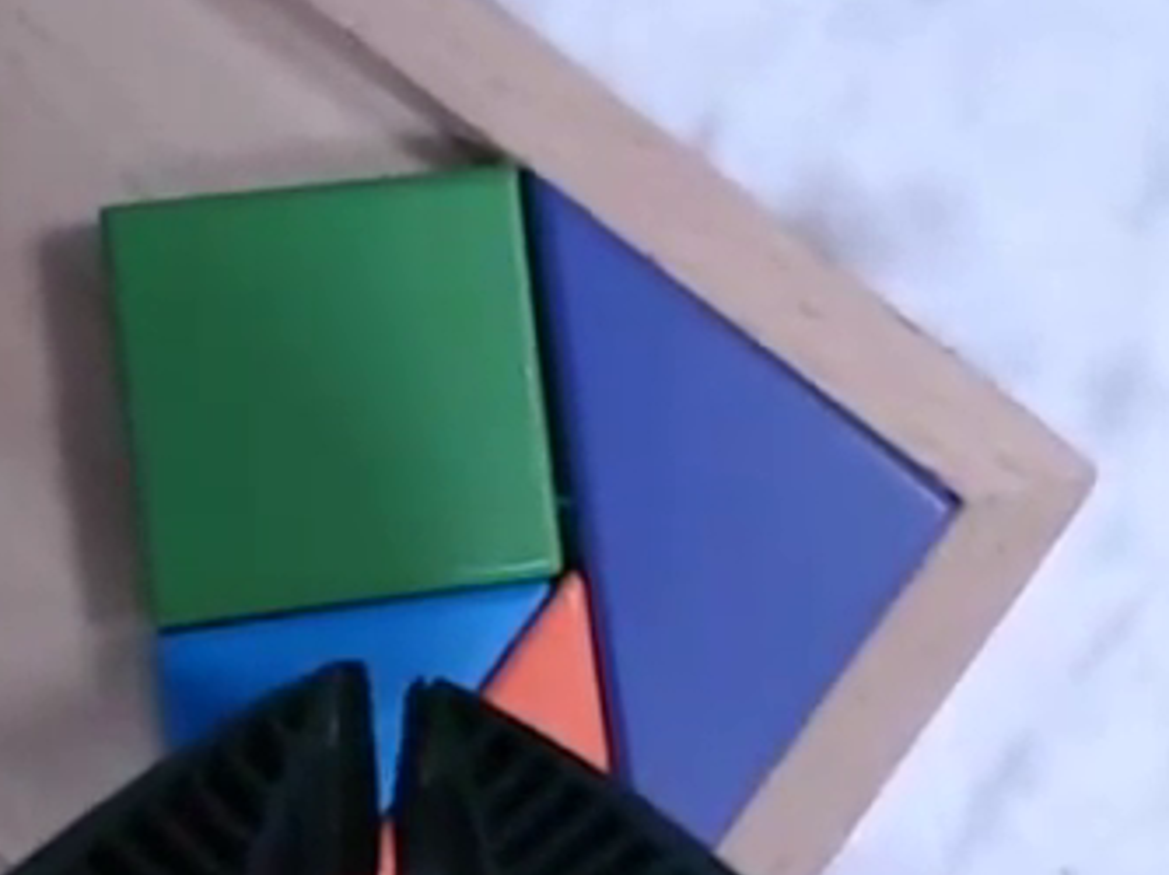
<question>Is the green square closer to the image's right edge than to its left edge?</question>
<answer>no</answer>
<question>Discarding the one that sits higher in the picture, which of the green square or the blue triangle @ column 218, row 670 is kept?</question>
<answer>the blue triangle</answer>
